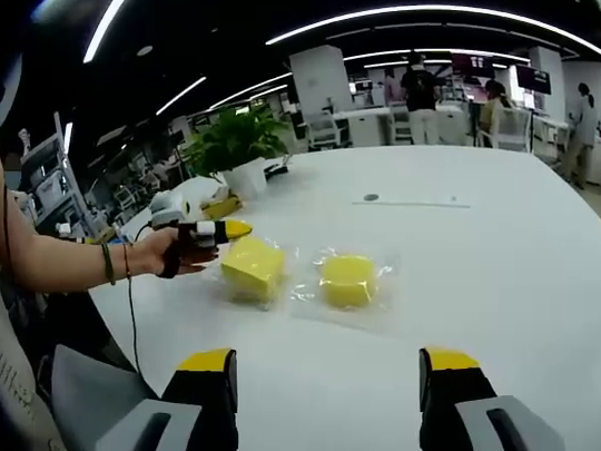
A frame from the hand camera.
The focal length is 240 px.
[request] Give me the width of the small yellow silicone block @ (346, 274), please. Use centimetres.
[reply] 7.5 centimetres
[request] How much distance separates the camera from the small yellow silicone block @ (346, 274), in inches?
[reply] 12.7 inches
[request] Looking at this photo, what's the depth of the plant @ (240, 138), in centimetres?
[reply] 65.6 centimetres
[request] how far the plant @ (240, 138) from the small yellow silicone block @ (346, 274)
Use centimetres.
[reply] 59.4 centimetres
